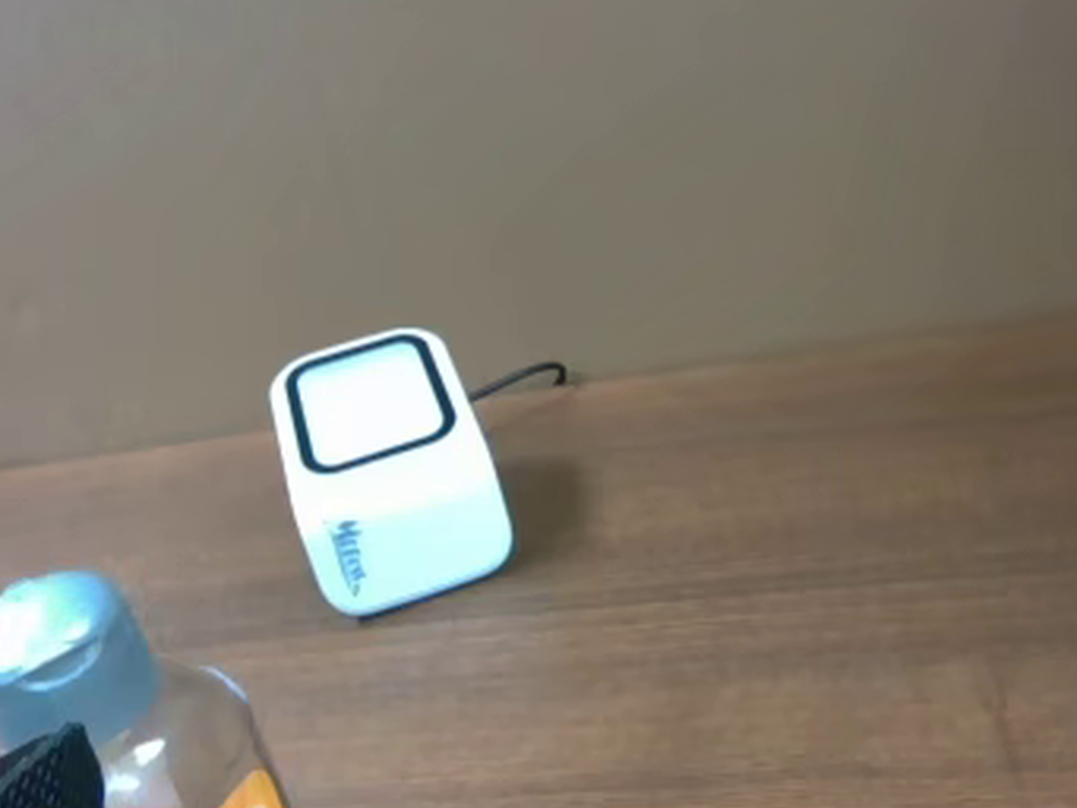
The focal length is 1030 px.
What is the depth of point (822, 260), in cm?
60.0
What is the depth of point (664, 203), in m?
0.59
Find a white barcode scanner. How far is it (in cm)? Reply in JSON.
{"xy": [396, 493], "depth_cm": 44.7}
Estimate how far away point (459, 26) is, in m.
0.56
